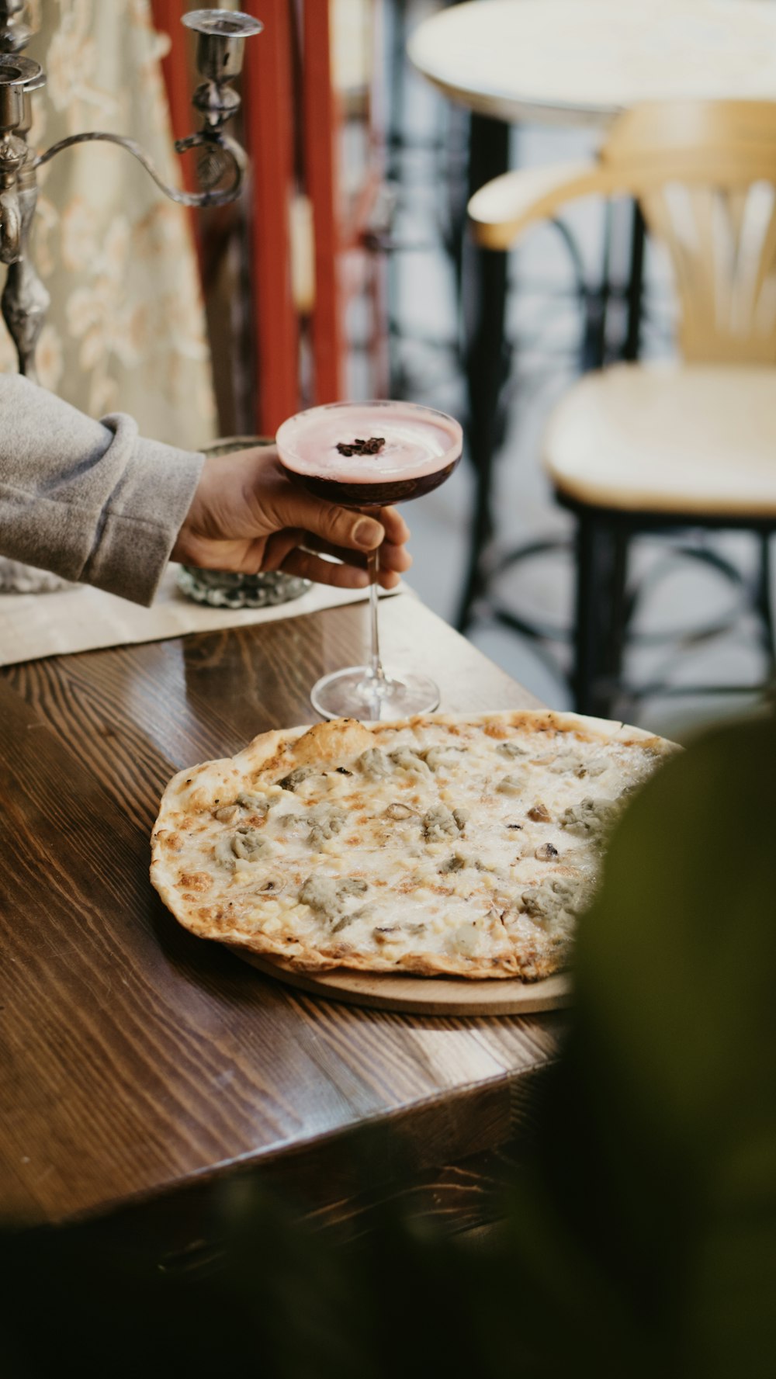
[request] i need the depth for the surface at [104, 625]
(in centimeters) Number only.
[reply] 137.2
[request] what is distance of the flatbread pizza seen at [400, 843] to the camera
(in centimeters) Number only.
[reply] 109.5
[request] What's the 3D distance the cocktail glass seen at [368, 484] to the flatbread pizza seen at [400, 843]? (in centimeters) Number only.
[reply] 24.0
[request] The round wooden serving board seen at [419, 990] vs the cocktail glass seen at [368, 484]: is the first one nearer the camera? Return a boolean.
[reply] true
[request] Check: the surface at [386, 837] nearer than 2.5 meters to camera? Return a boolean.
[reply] true
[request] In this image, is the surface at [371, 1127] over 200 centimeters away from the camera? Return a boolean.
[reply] false
